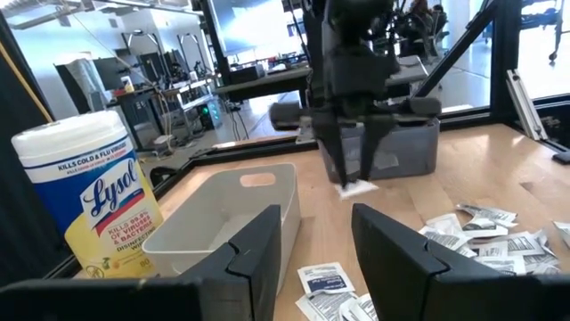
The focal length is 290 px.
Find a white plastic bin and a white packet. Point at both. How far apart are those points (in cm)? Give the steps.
White plastic bin: pixel (224, 204), depth ≈ 46.1 cm
White packet: pixel (323, 277), depth ≈ 30.2 cm
Gap across the image ≈ 14.8 cm
Depth gap = 46.1 − 30.2 = 15.9 cm
Distance = √(gap across the image² + depth gap²) = √(14.8² + 15.9²) = 21.7 cm
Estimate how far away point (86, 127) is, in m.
0.304
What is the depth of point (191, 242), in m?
0.372
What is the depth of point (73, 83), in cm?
414.8
